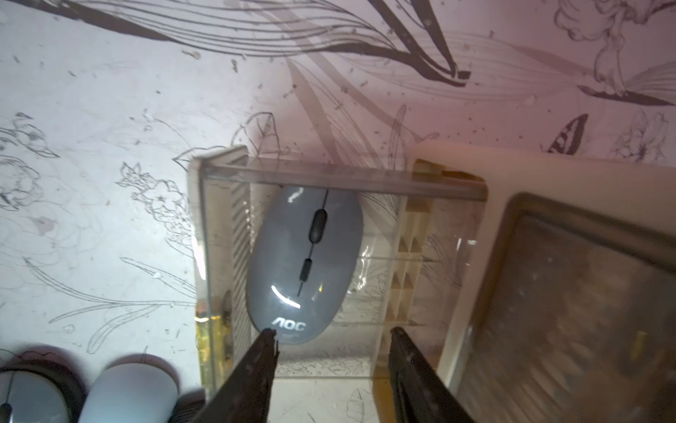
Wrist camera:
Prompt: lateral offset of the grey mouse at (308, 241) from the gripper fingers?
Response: left by 14 mm

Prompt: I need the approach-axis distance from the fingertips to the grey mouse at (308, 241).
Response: around 48 mm

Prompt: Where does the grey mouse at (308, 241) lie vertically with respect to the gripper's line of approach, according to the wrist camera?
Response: up by 13 mm

